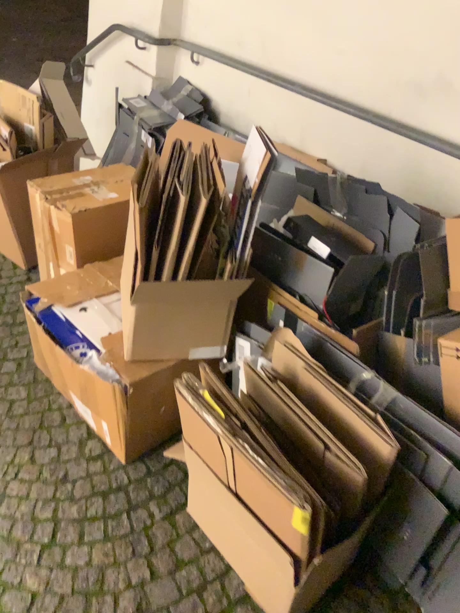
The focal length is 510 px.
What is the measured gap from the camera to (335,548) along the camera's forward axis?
108 cm

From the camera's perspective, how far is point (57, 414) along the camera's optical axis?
5.42 ft

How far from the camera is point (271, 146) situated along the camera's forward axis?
122 cm

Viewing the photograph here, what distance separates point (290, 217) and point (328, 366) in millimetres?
500

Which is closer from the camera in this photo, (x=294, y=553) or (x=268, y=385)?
(x=294, y=553)

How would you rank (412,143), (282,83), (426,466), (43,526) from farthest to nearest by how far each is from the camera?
(282,83) → (412,143) → (43,526) → (426,466)

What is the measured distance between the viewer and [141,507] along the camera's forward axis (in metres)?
1.42

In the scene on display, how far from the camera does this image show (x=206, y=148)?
148 cm

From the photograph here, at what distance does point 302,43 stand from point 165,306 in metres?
1.24

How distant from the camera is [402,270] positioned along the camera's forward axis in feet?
4.27

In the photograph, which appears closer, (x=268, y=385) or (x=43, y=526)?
(x=268, y=385)

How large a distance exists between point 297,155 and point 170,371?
3.55ft

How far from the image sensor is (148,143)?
170 cm

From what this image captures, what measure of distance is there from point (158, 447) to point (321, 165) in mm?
1171

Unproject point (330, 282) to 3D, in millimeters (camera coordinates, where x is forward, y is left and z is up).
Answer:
(1357, -270, 46)

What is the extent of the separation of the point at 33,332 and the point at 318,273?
93 centimetres

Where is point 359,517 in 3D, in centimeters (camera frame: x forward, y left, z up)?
(113, -29, -48)

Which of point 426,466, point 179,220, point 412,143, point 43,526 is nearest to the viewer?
point 426,466

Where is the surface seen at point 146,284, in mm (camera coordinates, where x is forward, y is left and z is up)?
(1225, 199, 36)

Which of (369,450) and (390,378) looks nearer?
(369,450)

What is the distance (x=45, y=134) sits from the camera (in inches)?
84.6

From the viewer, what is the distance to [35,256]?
1.93 m

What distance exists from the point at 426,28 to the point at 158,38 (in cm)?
152
